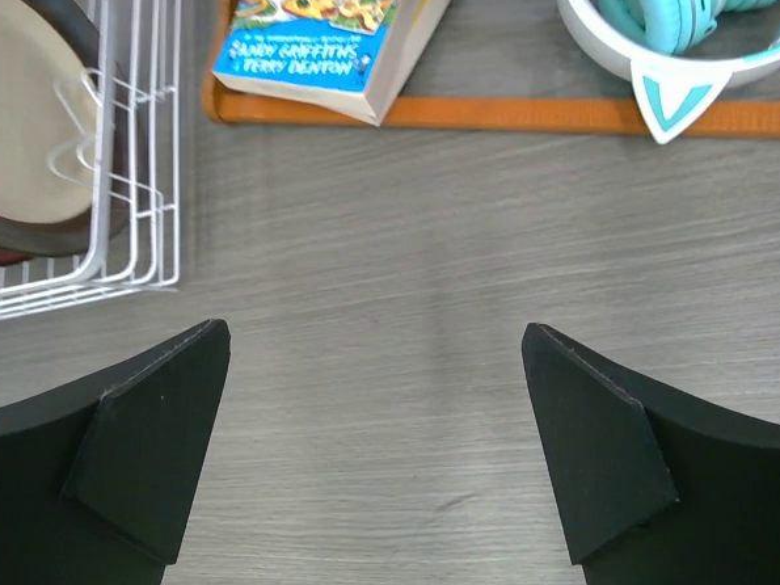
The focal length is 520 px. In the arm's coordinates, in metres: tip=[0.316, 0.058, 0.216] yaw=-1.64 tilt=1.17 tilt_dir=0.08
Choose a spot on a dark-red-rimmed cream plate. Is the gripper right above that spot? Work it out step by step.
Dark-red-rimmed cream plate: at (29, 40)
Going straight down, the gripper lands at: (478, 375)
Error right in the image ≈ -0.306 m
Error up in the image ≈ 0.241 m
Image right, in the arm's axes = (cos(yaw), sin(yaw)) = (cos(-1.64), sin(-1.64)) = (-0.069, -0.998)
Image up, in the arm's axes = (-sin(yaw), cos(yaw)) = (0.998, -0.069)
Move = error right × image right + error up × image up = -0.306 × (-0.069, -0.998) + 0.241 × (0.998, -0.069) = (0.262, 0.289) m
Goal = tip + move = (0.316, 0.058) + (0.262, 0.289) = (0.578, 0.347) m
Distance to move = √(0.262² + 0.289²) = 0.390 m
Lined up (within 0.02 m)? 0.390 ≥ 0.02, so no
